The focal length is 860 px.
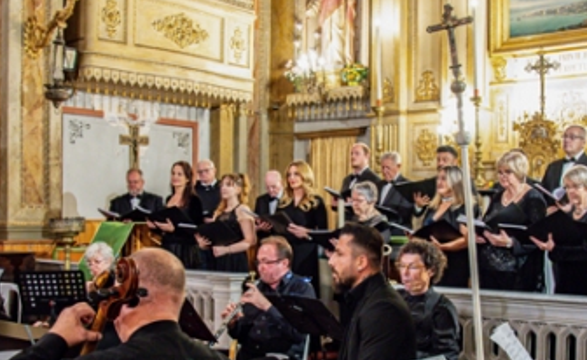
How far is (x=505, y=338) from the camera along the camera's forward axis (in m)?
3.17

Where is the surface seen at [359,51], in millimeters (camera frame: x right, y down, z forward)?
(896, -1749, 11611)

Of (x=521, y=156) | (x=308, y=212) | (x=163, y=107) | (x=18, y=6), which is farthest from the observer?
(x=163, y=107)

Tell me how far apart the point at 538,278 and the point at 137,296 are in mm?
3873

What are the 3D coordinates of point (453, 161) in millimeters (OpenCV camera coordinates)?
(1291, -148, 6846)

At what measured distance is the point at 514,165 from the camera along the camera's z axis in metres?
5.84

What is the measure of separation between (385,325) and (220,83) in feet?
27.1

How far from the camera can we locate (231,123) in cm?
1253

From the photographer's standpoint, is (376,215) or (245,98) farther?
(245,98)

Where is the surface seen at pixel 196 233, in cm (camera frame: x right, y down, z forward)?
(-81, 44, 725)

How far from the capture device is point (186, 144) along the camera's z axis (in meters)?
12.3

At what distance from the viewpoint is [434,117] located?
1061 cm

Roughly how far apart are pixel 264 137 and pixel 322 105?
1.19m

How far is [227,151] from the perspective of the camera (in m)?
12.5

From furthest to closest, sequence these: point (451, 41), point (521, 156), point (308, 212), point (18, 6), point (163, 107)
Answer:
1. point (163, 107)
2. point (18, 6)
3. point (308, 212)
4. point (521, 156)
5. point (451, 41)

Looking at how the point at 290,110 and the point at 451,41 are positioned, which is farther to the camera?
the point at 290,110

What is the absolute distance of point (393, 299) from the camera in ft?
12.1

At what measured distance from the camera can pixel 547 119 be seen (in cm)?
943

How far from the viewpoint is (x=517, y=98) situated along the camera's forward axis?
9.94 m

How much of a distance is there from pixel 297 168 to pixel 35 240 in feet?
11.9

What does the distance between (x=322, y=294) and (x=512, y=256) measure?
2.72m

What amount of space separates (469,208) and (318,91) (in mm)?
8092

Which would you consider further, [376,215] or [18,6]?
[18,6]
